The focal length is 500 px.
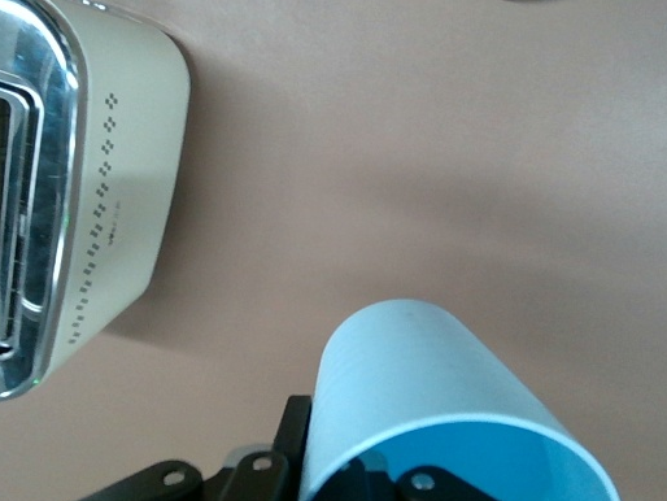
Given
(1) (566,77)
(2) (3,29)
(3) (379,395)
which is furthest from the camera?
(1) (566,77)

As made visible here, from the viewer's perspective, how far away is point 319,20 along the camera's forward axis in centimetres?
40.2

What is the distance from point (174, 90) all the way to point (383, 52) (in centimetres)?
16.7

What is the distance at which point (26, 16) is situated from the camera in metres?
0.247

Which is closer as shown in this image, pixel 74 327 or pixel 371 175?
pixel 74 327

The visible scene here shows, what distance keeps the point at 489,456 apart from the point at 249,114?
0.343 metres

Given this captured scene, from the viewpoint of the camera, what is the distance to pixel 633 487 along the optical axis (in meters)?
0.507

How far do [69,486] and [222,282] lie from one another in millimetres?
312

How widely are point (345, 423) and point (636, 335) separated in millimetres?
448

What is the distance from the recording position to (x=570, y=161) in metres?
0.419

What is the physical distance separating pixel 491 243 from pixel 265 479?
0.372m

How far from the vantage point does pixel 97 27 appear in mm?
284

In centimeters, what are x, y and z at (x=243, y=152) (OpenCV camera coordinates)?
(-7.8, -8.5, 43.7)

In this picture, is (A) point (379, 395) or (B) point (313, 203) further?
(B) point (313, 203)

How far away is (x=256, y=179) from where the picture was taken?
1.456 feet

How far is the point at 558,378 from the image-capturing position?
1.568 feet

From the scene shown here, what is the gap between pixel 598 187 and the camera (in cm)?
42.4

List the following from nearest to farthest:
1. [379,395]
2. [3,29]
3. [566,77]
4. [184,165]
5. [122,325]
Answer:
[379,395] < [3,29] < [566,77] < [184,165] < [122,325]

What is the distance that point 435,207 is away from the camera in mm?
439

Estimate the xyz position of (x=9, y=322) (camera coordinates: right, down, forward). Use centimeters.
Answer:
(-19.3, 4.3, 30.1)

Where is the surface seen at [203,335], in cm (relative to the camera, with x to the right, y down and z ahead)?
(-12.7, 8.3, 49.3)

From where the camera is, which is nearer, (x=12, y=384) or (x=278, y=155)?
(x=12, y=384)

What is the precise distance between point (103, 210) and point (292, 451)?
0.239 m
